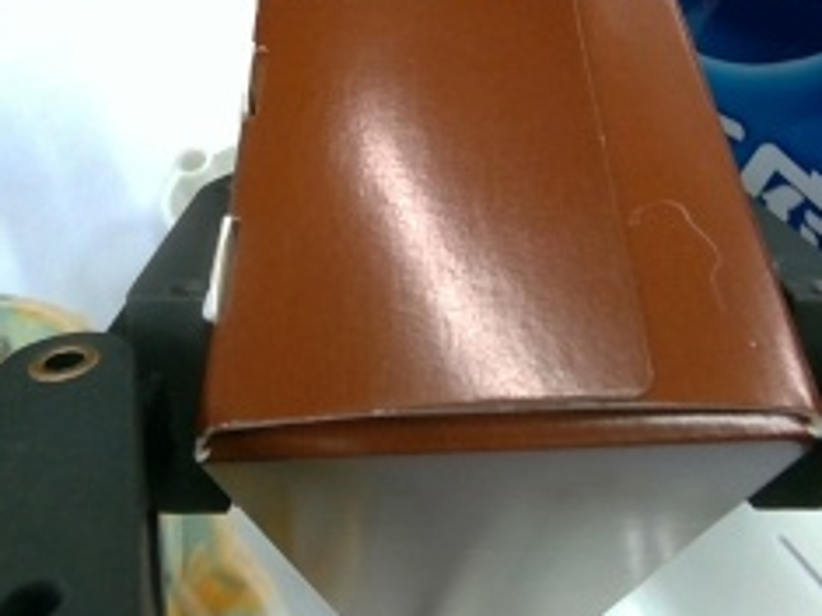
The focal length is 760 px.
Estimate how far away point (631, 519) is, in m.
0.081
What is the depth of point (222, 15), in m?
0.463
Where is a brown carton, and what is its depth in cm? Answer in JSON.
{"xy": [487, 218], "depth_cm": 7.7}
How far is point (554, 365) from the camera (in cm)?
6.7
